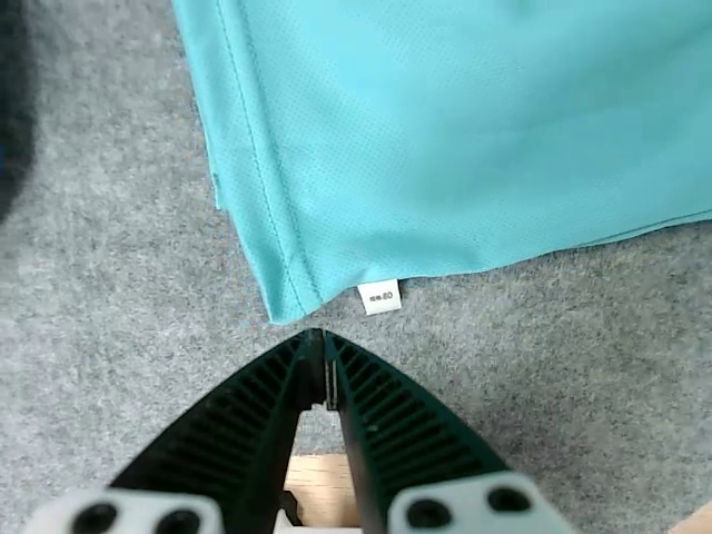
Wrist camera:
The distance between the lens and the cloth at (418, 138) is 17 cm.
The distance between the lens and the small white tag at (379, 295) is 19 cm.
